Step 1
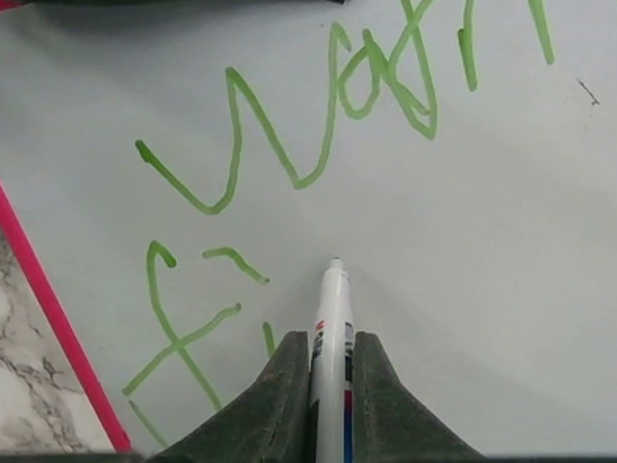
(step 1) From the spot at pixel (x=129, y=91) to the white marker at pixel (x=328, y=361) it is 10 centimeters.
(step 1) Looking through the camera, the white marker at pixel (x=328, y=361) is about 13 centimeters away.
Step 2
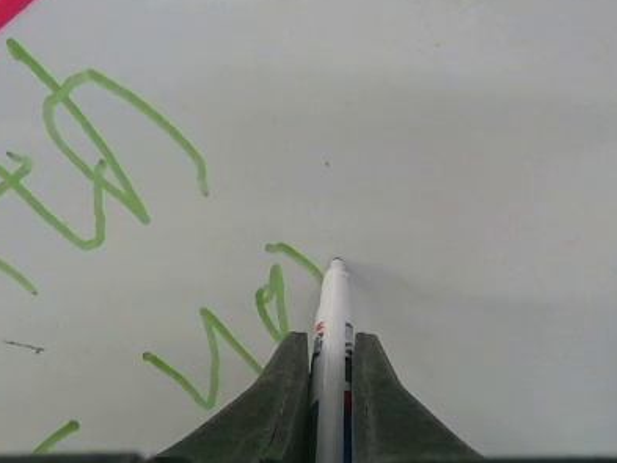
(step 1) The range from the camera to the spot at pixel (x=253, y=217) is 19 centimeters.
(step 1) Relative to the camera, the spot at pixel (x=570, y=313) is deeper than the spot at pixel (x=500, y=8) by 3 centimeters.
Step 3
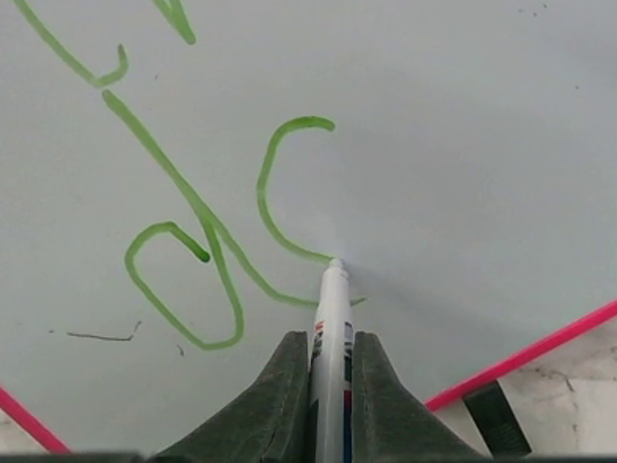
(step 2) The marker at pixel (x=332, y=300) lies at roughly 16 centimeters from the camera.
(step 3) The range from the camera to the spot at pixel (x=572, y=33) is 16 centimeters.
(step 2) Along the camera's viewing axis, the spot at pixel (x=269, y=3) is 16 centimeters out.
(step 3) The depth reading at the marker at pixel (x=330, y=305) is 16 centimeters.
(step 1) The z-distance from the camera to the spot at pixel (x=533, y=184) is 19 centimeters.
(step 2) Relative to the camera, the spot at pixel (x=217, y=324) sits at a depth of 19 centimeters.
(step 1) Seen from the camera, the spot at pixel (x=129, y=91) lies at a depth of 17 centimeters.
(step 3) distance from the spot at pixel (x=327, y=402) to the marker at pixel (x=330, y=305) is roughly 5 centimeters
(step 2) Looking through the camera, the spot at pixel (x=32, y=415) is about 19 centimeters away.
